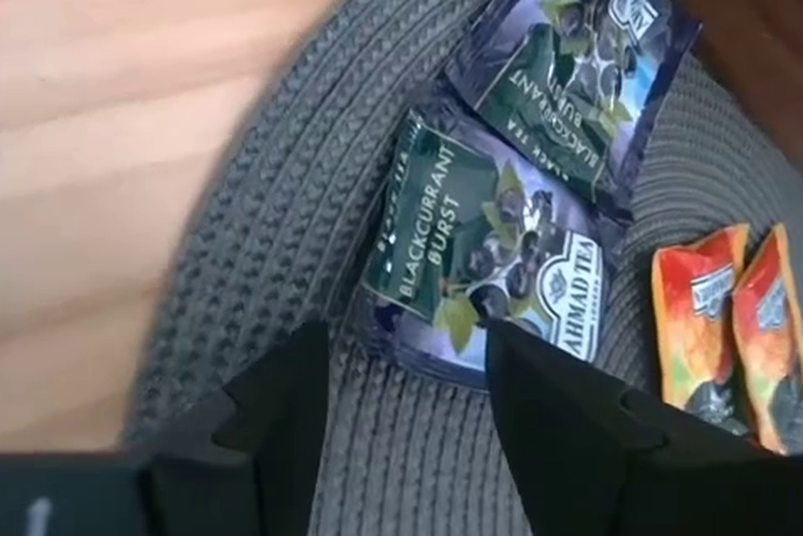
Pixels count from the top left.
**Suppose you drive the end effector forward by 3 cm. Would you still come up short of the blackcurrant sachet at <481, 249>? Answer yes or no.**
No.

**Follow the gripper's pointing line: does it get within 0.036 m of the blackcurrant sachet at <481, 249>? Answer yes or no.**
Yes.

